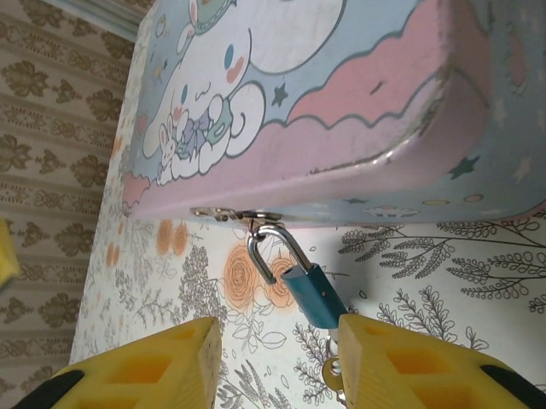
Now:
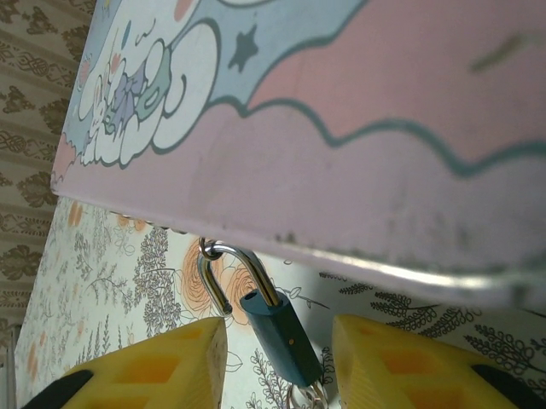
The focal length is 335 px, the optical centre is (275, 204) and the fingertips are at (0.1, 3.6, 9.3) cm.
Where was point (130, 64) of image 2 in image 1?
[194, 112]
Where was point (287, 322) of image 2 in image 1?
[319, 279]
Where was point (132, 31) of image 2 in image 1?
[190, 91]
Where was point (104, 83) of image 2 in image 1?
[169, 128]
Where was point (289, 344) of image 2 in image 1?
[322, 296]
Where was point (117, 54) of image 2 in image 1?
[178, 107]
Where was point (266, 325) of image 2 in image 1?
[303, 285]
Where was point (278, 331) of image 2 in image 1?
[313, 284]
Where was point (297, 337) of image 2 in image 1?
[327, 290]
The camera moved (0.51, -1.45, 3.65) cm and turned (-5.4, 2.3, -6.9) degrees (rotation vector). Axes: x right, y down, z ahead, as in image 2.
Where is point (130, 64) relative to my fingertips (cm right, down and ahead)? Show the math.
Same point in image 1: (194, 112)
Lens distortion: small
With the camera's turn undone = (194, 112) rotated by (5.4, -2.3, 6.9) degrees = (191, 66)
Shift in x = 191 - 130 = 61 px
Pixels from centre = 191 - 275 = -84 px
Depth = (focal length · move right - pixels from centre · move ahead) / shift = (335 · 0.51 - (-84) · 3.65) / 61 = (170.85 - (-306.6)) / 61 = 477.45 / 61 = 7.8 cm
Right of the camera = (x - centre x) · depth / focal length = (130 - 275) · 7.8 / 335 = -3.4 cm
Down from the camera = (y - centre y) · depth / focal length = (64 - 204) · 7.8 / 335 = -3.3 cm
Offset = (right, down, depth) - fingertips = (-3.4, -3.3, 7.8) - (0.1, 3.6, 9.3) = (-3.5, -6.9, -1.5) cm
Is that point where the fingertips would close? no
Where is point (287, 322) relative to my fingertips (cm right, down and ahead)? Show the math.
Same point in image 1: (319, 279)
Lens distortion: small
With the camera's turn undone = (319, 279) rotated by (5.4, -2.3, 6.9) degrees = (298, 250)
Shift in y = 250 - 322 = -72 px
Pixels from centre = 250 - 204 = 46 px
Depth = (focal length · move down - pixels from centre · move ahead) / shift = (335 · (-1.45) - 46 · 3.65) / (-72) = (-485.75 - 167.9) / (-72) = -653.65 / (-72) = 9.1 cm
Right of the camera = (x - centre x) · depth / focal length = (287 - 275) · 9.1 / 335 = 0.3 cm
Down from the camera = (y - centre y) · depth / focal length = (322 - 204) · 9.1 / 335 = 3.2 cm
Offset = (right, down, depth) - fingertips = (0.3, 3.2, 9.1) - (0.1, 3.6, 9.3) = (0.2, -0.4, -0.2) cm
Is that point where the fingertips would close? yes
